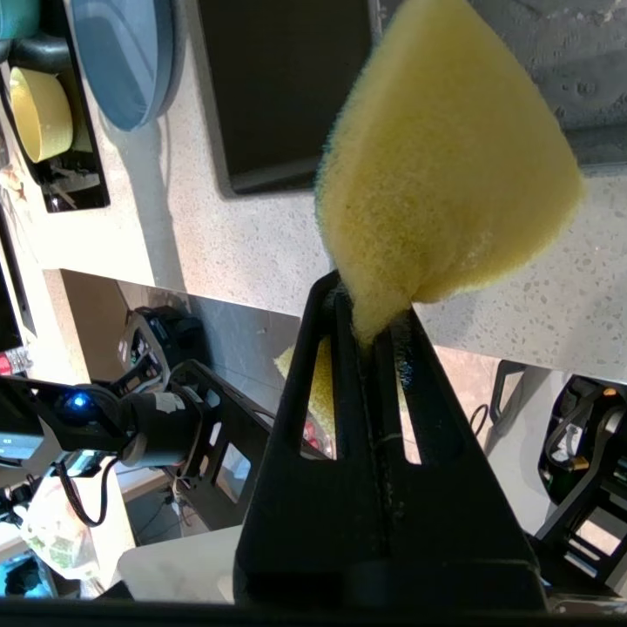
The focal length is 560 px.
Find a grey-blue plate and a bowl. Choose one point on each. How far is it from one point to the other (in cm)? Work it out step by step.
Grey-blue plate: pixel (122, 27), depth ≈ 56.5 cm
Bowl: pixel (37, 97), depth ≈ 73.2 cm
Offset across the image ≈ 16.7 cm
Depth offset = 73.2 - 56.5 = 16.7 cm
Distance = sqrt(offset across the image^2 + depth offset^2) = sqrt(16.7^2 + 16.7^2) = 23.6 cm
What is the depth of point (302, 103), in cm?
55.2
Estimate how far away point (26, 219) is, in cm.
113.3
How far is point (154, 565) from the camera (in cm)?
34.3
